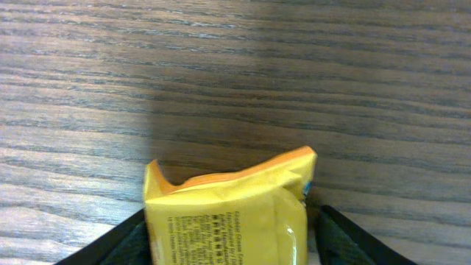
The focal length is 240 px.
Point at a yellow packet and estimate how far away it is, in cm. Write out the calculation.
Pixel: (226, 219)
Edges: (145, 205), (302, 205)
Size in pixels = 302 − 145 = 157 px
True size ≈ 5.0 cm
Distance from the camera = focal length × true size ÷ size in pixels = 240 × 5.0 ÷ 157 = 7.6 cm
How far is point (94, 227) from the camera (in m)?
0.101
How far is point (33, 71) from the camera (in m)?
0.094
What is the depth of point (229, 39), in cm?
9.1
